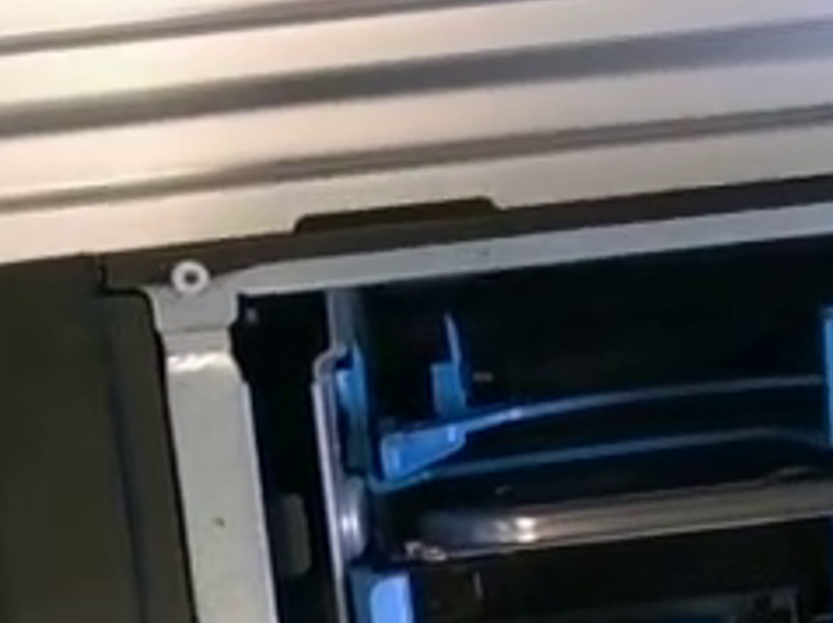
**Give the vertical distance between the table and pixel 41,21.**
Measured up from the table, pixel 41,21 is at 0.0 cm.

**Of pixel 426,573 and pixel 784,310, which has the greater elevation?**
Of pixel 426,573 and pixel 784,310, pixel 426,573 is higher.

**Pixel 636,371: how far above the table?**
Relative to the table, the height of pixel 636,371 is 12.8 cm.

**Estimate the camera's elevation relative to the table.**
The camera is 36.8 cm above the table.

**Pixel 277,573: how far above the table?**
Pixel 277,573 is 17.2 cm above the table.

